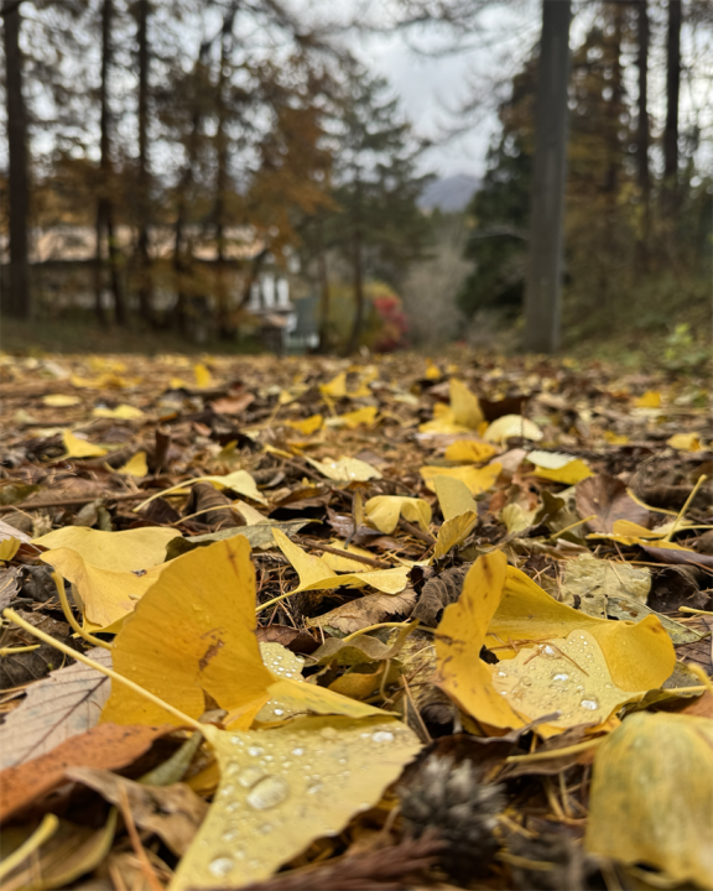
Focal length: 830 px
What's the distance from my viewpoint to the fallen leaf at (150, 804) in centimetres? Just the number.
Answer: 16.8
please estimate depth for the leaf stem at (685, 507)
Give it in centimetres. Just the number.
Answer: 32.5
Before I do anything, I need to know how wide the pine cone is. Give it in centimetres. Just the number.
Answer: 2.4
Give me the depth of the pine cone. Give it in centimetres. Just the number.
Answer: 16.1
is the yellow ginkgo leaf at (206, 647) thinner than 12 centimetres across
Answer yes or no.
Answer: yes
